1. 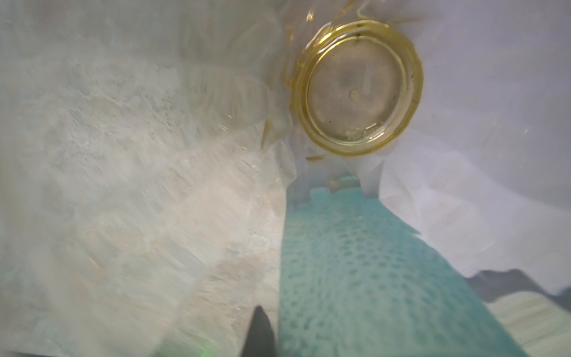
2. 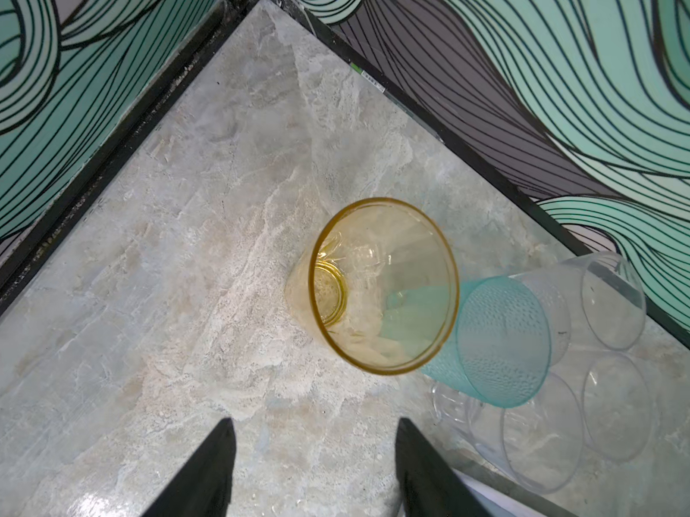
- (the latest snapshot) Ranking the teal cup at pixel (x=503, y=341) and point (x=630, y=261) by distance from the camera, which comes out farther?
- point (x=630, y=261)
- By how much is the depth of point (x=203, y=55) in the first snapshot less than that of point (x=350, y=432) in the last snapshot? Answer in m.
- 0.134 meters
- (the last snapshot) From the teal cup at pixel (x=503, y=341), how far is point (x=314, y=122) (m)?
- about 0.250 meters
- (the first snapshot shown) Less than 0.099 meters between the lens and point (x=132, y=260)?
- no
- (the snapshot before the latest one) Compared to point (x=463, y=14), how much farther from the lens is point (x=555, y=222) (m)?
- about 0.035 meters
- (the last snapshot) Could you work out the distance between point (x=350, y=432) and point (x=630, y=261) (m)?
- about 0.457 meters
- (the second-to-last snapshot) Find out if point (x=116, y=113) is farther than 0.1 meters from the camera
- yes
